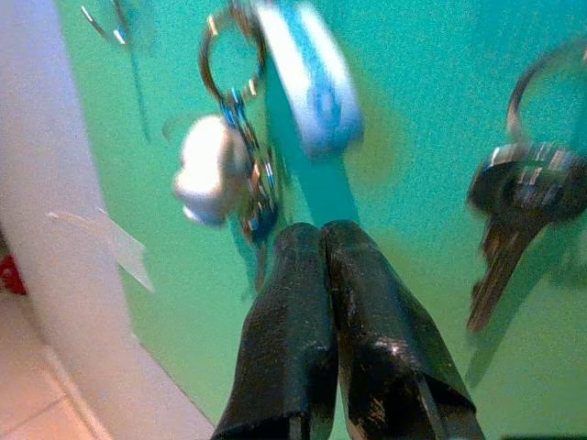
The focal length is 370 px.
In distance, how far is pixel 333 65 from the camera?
0.10 meters

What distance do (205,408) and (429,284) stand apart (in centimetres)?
26.8

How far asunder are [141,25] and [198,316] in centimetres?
17.2

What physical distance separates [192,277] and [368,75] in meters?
0.17

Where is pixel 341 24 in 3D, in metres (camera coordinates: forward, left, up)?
(0.104, -0.014, 0.054)

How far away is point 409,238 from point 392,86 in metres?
0.04

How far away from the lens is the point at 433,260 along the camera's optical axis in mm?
112

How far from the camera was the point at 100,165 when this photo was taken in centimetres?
28.5

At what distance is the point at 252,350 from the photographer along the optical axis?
2.38 inches

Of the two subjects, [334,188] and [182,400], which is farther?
[182,400]

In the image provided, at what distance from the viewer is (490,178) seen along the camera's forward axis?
0.09 metres

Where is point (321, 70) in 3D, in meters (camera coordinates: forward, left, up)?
(0.098, -0.007, 0.039)

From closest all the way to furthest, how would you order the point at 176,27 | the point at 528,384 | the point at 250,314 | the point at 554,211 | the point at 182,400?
the point at 250,314, the point at 554,211, the point at 528,384, the point at 176,27, the point at 182,400

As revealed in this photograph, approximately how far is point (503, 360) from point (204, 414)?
0.29 meters

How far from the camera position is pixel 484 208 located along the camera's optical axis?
3.74 inches

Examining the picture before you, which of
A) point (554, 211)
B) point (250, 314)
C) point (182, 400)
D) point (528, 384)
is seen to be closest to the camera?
point (250, 314)

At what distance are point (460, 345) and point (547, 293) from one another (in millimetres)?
33

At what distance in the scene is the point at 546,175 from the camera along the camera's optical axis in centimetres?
8.5

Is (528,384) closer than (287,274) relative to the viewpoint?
No

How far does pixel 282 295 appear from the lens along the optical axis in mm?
67

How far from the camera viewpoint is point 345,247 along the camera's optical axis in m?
0.09

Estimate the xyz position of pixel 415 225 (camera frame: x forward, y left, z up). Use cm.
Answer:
(11.2, -3.7, -0.3)

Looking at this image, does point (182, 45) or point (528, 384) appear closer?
point (528, 384)
